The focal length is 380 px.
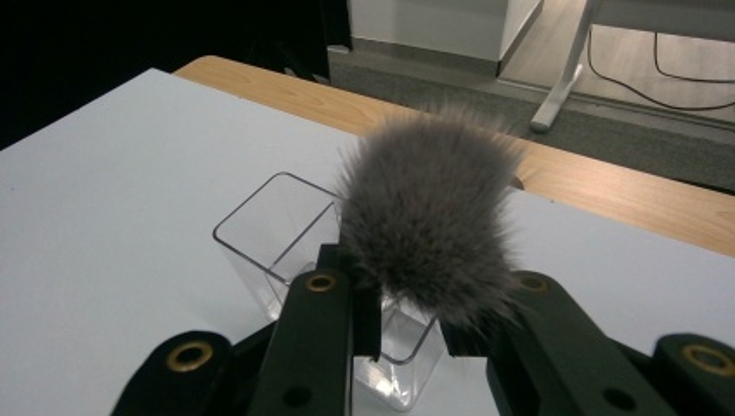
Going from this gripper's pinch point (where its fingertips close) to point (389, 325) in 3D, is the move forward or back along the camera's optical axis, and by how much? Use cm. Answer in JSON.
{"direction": "forward", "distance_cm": 15.7}

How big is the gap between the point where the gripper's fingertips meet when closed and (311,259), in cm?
12.8

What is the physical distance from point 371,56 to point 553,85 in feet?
2.978

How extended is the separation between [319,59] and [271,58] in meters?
0.187

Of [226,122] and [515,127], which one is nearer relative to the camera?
[226,122]

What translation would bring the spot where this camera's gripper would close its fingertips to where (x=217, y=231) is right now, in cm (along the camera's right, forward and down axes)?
(-9.3, 9.9, 0.7)

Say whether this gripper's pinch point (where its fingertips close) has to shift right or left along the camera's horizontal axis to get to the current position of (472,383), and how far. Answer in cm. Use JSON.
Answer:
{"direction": "right", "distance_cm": 5.9}

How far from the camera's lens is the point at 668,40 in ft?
6.210

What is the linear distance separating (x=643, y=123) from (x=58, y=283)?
1.847 metres

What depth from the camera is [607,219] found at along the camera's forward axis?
32.0 cm

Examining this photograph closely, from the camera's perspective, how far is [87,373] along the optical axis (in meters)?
0.268

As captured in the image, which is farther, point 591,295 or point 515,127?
point 515,127

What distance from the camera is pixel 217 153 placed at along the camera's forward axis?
42.7 centimetres

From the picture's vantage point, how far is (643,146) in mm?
1409

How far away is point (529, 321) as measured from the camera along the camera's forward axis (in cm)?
6.4

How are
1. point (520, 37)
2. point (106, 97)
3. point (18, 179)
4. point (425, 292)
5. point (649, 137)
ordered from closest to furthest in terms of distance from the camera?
1. point (425, 292)
2. point (18, 179)
3. point (106, 97)
4. point (649, 137)
5. point (520, 37)

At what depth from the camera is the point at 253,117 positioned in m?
0.468

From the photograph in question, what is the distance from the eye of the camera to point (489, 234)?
72mm

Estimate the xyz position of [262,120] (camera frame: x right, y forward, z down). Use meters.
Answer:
(-0.128, 0.463, -0.107)

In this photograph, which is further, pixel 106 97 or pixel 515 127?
pixel 515 127

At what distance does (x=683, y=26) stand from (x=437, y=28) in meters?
0.936

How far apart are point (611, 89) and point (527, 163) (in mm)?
1608

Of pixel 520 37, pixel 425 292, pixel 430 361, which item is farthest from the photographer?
pixel 520 37

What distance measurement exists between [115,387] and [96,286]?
3.88 inches

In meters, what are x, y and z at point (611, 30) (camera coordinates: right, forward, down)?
(1.301, 1.991, -0.945)

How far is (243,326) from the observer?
0.282m

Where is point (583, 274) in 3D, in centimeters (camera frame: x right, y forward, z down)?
(16.5, 28.6, 5.1)
